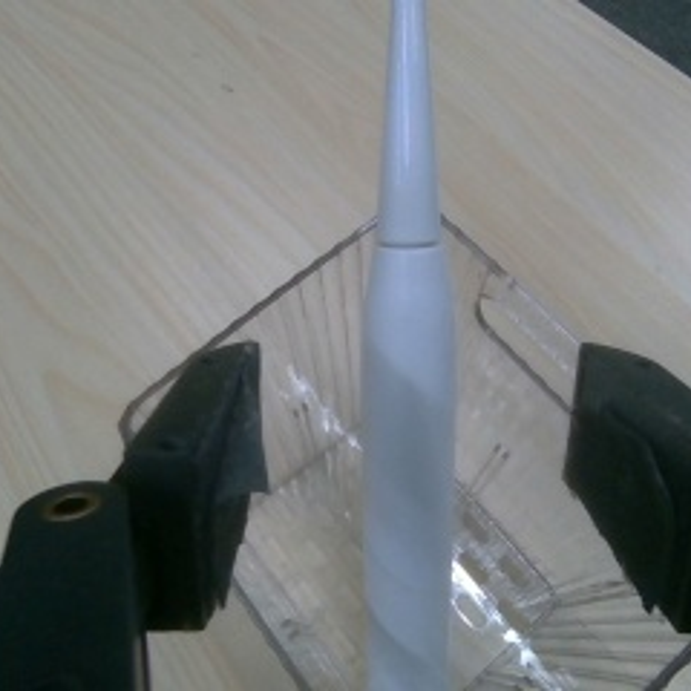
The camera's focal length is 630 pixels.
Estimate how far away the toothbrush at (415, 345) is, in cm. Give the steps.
Physical span ~ 2.1 cm
Endpoints: (364, 345), (453, 345)
Apparent span = 453 - 364 = 89 px
Depth = focal length * physical span / apparent span = 630 * 2.1 / 89 = 14.9 cm
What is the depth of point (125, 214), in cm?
29.5
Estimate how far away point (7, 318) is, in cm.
27.0
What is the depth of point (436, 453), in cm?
14.8
